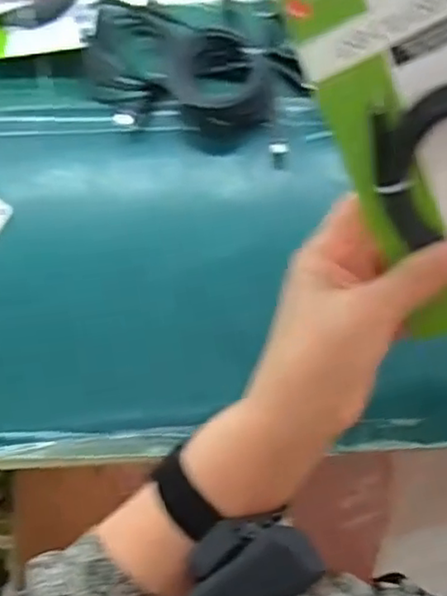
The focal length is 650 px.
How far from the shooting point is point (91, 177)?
560mm

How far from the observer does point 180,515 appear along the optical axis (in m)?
0.31

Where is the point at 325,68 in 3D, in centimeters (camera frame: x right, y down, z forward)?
(4.4, -9.6, 28.9)

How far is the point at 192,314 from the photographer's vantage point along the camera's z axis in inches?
19.95

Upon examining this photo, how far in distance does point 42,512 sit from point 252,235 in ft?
1.36

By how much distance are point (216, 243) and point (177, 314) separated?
0.205 ft

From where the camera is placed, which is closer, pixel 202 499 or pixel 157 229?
pixel 202 499

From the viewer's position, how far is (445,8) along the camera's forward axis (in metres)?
0.27

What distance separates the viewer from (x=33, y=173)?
1.864ft

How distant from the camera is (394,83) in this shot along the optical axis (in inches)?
11.21

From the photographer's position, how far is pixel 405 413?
22.39 inches

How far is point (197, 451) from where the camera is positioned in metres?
0.31

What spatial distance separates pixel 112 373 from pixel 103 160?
7.19 inches

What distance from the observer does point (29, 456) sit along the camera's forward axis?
1.559ft

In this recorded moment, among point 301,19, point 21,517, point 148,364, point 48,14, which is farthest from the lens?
point 21,517

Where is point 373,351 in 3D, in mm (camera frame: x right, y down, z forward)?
(71, 26, 304)

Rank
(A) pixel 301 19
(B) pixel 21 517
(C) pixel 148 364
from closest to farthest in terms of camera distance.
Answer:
(A) pixel 301 19 → (C) pixel 148 364 → (B) pixel 21 517

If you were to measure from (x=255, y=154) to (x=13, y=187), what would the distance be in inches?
7.88

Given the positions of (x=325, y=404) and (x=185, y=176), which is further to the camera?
(x=185, y=176)

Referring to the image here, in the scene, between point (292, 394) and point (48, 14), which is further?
point (48, 14)

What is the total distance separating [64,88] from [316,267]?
37.6 centimetres

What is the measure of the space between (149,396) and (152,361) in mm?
27

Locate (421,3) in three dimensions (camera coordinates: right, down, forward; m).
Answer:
(0.079, -0.114, 0.271)
